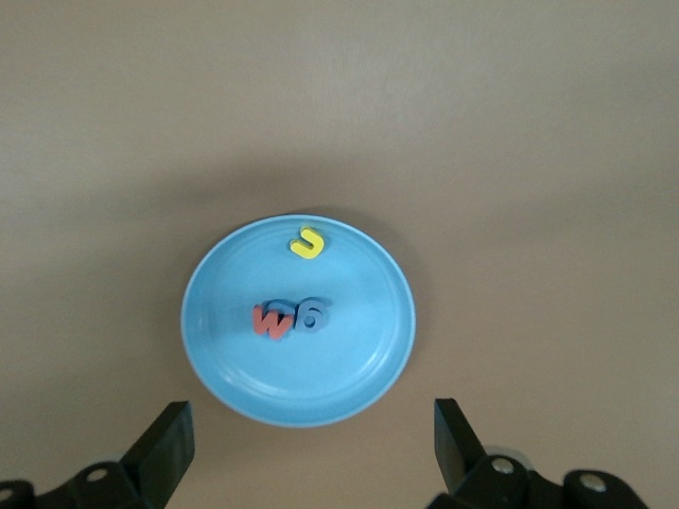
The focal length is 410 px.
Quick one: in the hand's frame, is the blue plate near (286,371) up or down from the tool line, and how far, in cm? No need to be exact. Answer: 7 centimeters down
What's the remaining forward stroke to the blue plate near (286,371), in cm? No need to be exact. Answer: 21 centimeters
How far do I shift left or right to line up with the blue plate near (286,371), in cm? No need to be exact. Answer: 4 centimeters left
